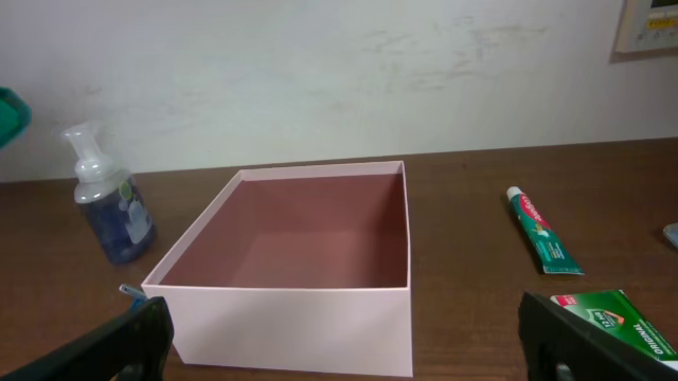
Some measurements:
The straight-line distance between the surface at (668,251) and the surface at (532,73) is 31.0 centimetres.
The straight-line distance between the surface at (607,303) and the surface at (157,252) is 48.1 centimetres.
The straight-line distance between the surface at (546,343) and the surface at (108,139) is 80.1 centimetres.
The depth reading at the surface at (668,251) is 33.4 centimetres.
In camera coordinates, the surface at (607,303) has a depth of 25.9 centimetres.
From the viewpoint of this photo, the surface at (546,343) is 8.2 centimetres away.
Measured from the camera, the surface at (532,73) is 52.9 centimetres away.
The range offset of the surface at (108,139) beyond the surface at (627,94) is 15.9 centimetres.
